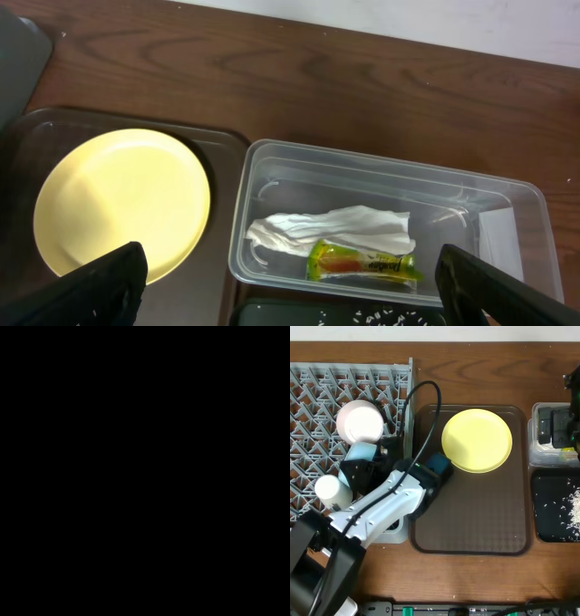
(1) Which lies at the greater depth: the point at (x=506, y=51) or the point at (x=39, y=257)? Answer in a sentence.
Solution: Of the two, the point at (x=506, y=51) and the point at (x=39, y=257), the farther is the point at (x=506, y=51).
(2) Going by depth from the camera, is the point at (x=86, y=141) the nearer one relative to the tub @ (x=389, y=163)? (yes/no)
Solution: No
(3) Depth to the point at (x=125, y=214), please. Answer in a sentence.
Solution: The point at (x=125, y=214) appears at a camera distance of 342 mm.
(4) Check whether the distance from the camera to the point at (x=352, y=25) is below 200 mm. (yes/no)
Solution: No
